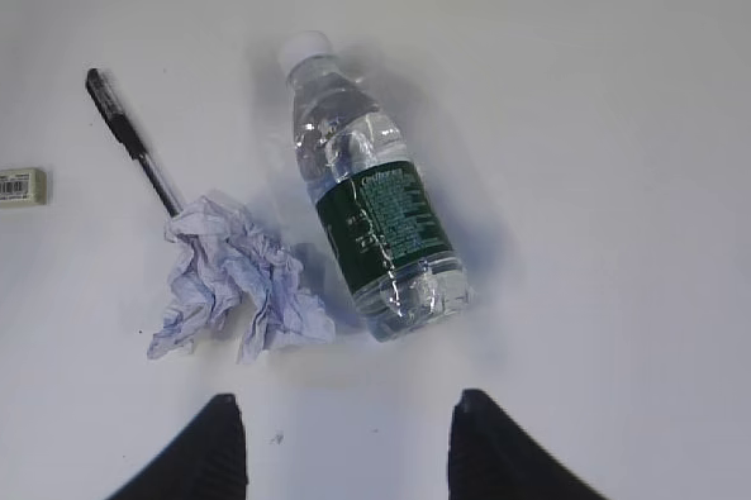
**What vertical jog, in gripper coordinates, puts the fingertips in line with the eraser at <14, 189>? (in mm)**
The up/down move of the end effector in its own frame that lines it up with the eraser at <14, 189> is 38 millimetres down.

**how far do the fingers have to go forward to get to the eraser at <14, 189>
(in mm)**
About 292 millimetres along the axis.

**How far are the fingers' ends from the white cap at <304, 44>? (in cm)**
The fingertips are 28 centimetres from the white cap at <304, 44>.

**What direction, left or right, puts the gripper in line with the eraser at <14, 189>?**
It's left for the eraser at <14, 189>.

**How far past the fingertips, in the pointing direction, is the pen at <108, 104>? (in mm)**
About 314 millimetres along the axis.

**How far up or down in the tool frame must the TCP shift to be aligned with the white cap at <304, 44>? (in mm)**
The up/down offset of the white cap at <304, 44> from the tool axis, in the gripper's own frame, is 49 millimetres up.

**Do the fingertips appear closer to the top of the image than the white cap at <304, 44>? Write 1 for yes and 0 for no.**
0.

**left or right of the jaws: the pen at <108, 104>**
It's left for the pen at <108, 104>.

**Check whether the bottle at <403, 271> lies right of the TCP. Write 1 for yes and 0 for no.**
1

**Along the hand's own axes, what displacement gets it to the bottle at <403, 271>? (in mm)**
Measured from the fingertips in the gripper's own frame, the bottle at <403, 271> lies 33 millimetres right, 49 millimetres down and 181 millimetres forward.

